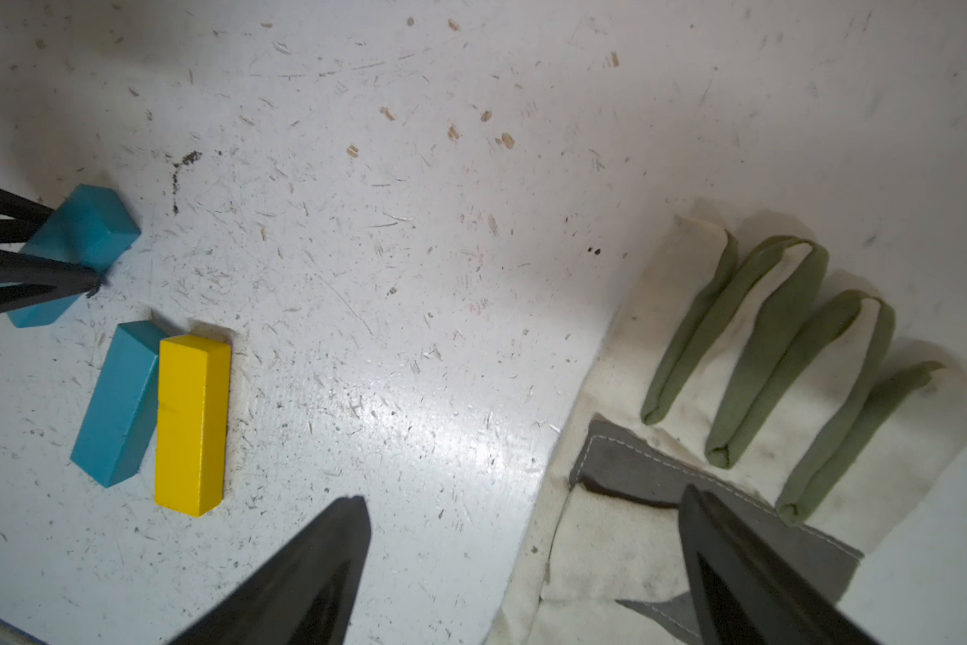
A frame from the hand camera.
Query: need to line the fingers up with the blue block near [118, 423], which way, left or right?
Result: The answer is left.
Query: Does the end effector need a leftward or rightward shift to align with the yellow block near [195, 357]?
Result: left
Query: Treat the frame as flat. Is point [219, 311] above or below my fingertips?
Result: In the frame, point [219, 311] is above the fingertips.
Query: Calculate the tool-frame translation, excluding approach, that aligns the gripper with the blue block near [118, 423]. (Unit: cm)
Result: It's 21.9 cm left and 5.3 cm down.
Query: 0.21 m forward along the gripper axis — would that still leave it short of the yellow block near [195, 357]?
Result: No
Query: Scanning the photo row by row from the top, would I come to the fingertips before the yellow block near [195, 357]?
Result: No.
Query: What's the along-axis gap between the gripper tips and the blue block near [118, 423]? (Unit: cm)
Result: Looks like 9.2 cm.
